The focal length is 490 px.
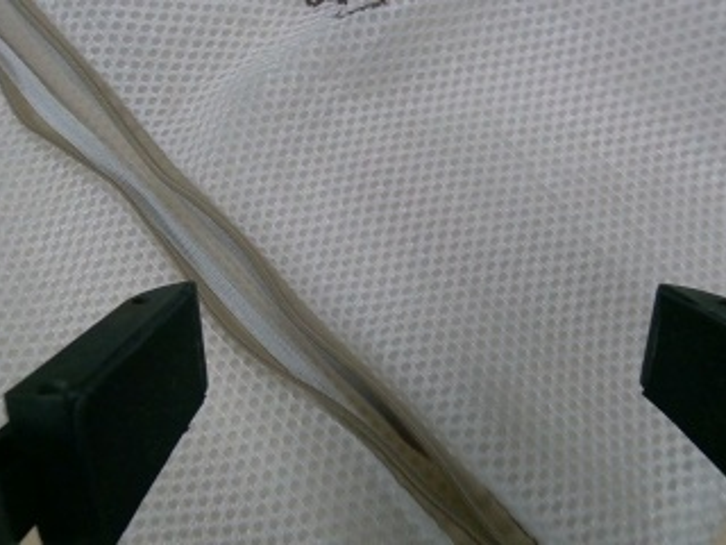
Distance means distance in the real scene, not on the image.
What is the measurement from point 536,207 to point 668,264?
0.044 metres

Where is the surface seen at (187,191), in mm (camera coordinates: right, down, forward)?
(-59, -27, 167)

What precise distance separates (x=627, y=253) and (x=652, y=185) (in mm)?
26

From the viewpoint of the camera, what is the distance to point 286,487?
13.8 cm

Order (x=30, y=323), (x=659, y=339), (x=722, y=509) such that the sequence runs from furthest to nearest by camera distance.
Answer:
1. (x=30, y=323)
2. (x=722, y=509)
3. (x=659, y=339)

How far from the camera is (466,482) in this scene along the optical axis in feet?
0.454

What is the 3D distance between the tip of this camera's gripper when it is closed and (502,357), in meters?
0.050

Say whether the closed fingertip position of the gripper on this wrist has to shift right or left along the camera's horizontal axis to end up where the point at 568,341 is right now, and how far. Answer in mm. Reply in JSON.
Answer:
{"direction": "right", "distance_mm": 50}

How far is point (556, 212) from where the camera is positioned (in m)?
0.158

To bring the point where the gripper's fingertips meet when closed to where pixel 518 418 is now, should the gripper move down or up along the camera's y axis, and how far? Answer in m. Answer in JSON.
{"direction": "down", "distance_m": 0.036}

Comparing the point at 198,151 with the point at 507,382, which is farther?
the point at 198,151

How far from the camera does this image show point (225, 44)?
0.602 ft

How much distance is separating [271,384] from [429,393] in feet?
0.155

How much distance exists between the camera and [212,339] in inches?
5.97

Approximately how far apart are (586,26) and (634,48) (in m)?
0.018

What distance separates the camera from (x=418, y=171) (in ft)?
0.540

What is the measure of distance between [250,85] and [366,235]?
6.9cm

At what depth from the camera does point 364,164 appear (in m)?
0.166

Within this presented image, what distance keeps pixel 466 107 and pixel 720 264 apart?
96mm

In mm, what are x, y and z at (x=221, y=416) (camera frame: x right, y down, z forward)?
(-41, 42, 145)

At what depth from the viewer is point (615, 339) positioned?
0.146m

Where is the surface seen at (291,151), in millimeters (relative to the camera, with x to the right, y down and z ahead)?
(-24, -41, 169)

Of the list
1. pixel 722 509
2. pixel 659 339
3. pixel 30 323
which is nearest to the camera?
pixel 659 339

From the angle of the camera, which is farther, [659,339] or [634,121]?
[634,121]

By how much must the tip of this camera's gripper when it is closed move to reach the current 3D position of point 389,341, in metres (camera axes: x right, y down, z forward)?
(-0.005, 0.015, 0.039)

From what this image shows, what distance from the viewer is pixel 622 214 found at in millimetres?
157

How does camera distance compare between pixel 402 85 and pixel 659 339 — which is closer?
pixel 659 339
